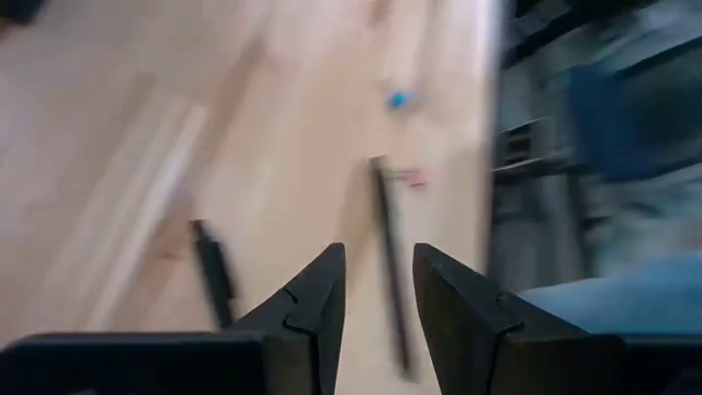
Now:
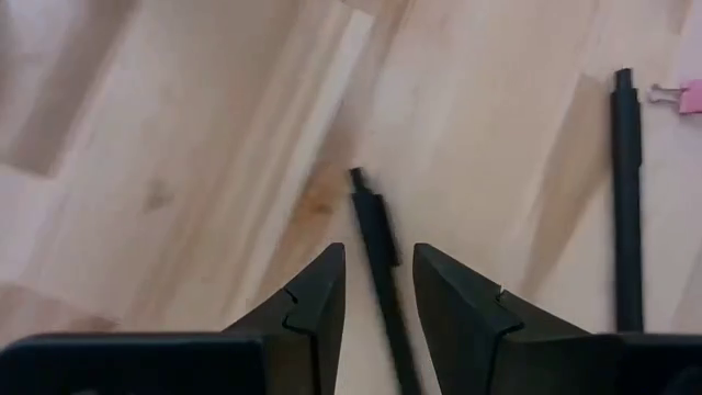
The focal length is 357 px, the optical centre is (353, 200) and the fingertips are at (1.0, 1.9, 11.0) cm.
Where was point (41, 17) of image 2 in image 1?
out of view
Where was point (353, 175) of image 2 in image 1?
[196, 226]
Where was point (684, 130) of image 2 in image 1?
[413, 195]
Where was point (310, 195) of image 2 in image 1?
[157, 244]
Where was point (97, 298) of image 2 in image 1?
out of view
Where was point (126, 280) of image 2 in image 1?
out of view
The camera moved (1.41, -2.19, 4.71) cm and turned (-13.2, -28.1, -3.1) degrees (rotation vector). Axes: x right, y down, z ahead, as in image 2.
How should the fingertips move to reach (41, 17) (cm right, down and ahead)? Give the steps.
In image 1: out of view, so can't triangulate
Depth by eye ≈ 13.2 cm
Right of the camera ≈ -11.7 cm
Down from the camera ≈ -6.9 cm
From the fingertips = (right, down, depth) − fingertips = (-11.7, -6.9, 13.2) − (1.0, 1.9, 11.0) = (-12.7, -8.8, 2.2) cm
If I closed now, would that point be between the fingertips? no
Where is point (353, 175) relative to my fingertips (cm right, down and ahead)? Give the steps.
In image 1: (196, 226)
Lens distortion: small
Corrected for the turn = (196, 226) rotated by (13.2, 28.1, 3.1) degrees = (381, 140)
Parallax in y = 140 − 175 = -35 px
Pixels from centre = 140 − 200 = -60 px
Depth = (focal length × move down − pixels from centre × move ahead) / parallax = (357 × (-2.19) − (-60) × 4.71) / (-35) = (-781.83 − (-282.6)) / (-35) = -499.23 / (-35) = 14.3 cm
Right of the camera = (x − centre x) × depth / focal length = (353 − 353) × 14.3 / 357 = 0.0 cm
Down from the camera = (y − centre y) × depth / focal length = (175 − 200) × 14.3 / 357 = -1.0 cm
From the fingertips = (right, down, depth) − fingertips = (0.0, -1.0, 14.3) − (1.0, 1.9, 11.0) = (-1.0, -2.9, 3.3) cm
If I closed now, would that point be between the fingertips? no
